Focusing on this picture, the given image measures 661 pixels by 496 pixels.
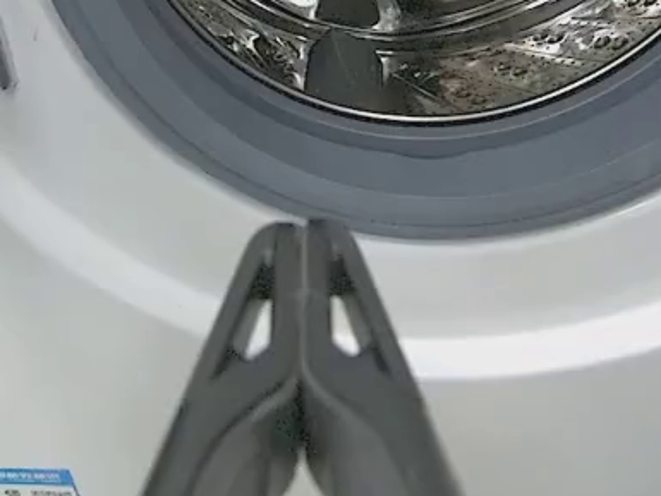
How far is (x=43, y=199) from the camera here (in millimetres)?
404

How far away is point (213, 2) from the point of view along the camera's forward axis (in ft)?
1.390

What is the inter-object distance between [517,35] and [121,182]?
0.703 feet

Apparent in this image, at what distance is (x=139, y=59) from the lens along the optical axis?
1.160 ft

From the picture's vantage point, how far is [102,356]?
45.3 centimetres

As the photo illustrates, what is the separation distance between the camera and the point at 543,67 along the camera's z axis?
0.435 m

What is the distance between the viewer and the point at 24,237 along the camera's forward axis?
1.307ft

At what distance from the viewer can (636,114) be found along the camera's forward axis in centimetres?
39.0

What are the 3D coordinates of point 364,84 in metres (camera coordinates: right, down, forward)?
(0.017, -0.090, 0.458)

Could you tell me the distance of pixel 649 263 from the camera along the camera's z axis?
0.416 meters

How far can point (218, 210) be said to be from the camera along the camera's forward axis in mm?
410

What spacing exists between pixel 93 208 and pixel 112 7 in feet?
0.361

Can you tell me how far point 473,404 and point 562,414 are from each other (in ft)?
0.163

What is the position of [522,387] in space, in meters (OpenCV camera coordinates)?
(0.100, 0.074, 0.452)

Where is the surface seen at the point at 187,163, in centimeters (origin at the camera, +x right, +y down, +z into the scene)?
(-6.9, -4.0, 39.3)

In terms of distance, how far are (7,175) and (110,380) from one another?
134 millimetres
